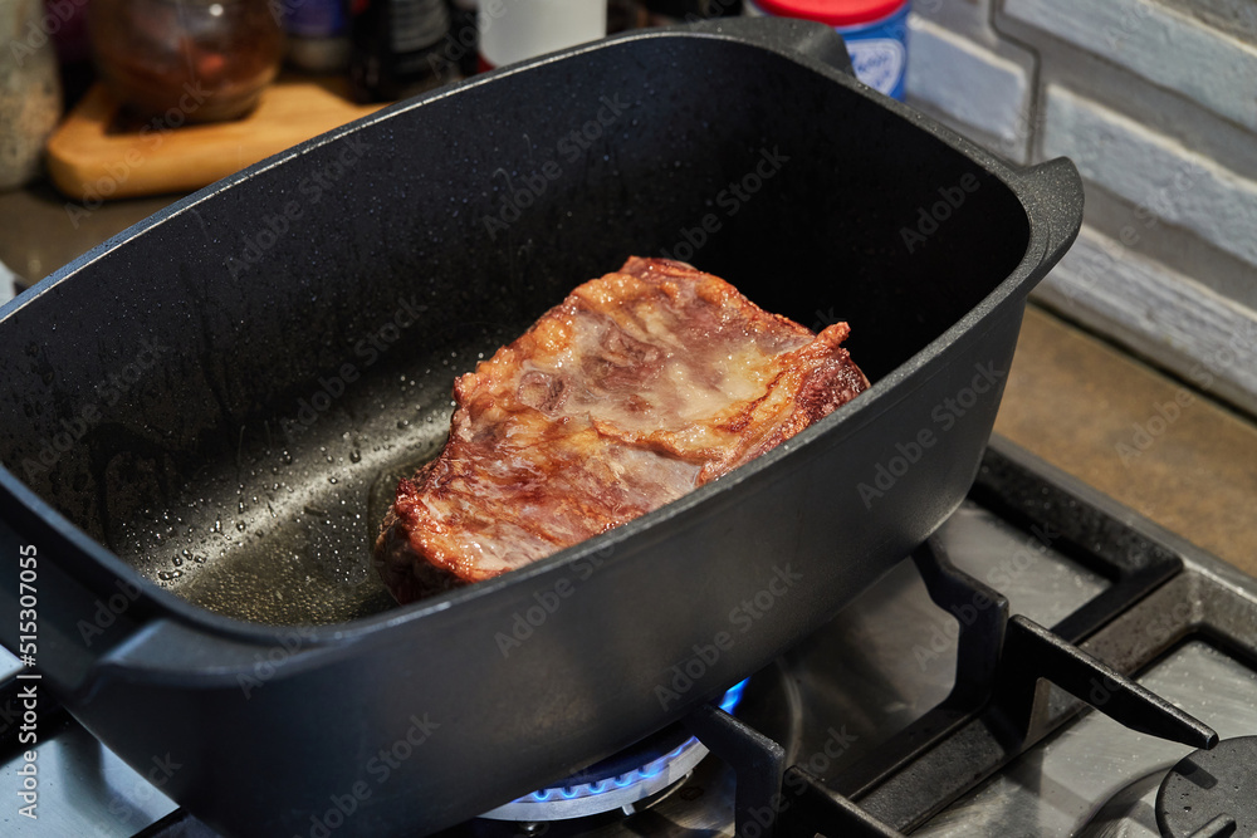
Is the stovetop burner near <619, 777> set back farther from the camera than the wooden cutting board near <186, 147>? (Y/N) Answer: N
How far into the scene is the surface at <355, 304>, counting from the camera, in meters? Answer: Around 0.889 meters.
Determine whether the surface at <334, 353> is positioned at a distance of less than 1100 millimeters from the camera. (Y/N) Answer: Y
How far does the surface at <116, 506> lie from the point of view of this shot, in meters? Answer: About 0.827 meters from the camera.
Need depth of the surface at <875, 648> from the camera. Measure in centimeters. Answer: Estimated at 86.6 centimeters.
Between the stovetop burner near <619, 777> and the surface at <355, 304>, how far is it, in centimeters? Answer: That's roughly 24.7 centimeters.
